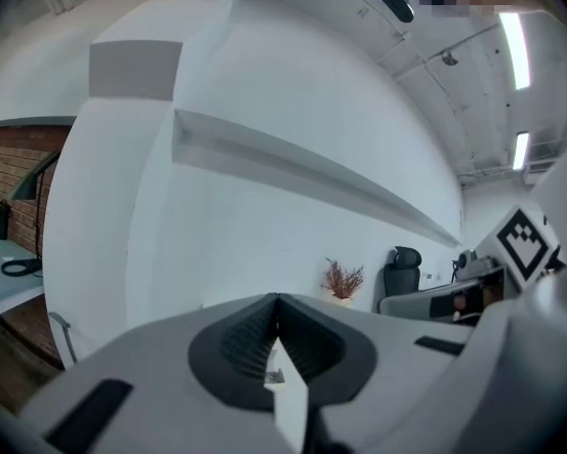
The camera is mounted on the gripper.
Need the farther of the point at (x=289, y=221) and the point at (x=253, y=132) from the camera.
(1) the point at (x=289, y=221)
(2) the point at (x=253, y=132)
1

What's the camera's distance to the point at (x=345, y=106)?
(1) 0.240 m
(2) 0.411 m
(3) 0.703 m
3

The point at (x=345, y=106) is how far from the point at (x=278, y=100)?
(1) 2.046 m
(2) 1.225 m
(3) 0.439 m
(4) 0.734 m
3

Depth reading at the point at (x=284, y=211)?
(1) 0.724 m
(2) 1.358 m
1

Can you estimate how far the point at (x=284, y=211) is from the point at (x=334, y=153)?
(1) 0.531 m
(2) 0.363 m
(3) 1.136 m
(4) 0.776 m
2

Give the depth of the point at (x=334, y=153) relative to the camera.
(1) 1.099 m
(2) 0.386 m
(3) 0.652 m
3

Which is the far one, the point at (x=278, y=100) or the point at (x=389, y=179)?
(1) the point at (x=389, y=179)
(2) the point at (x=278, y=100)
1

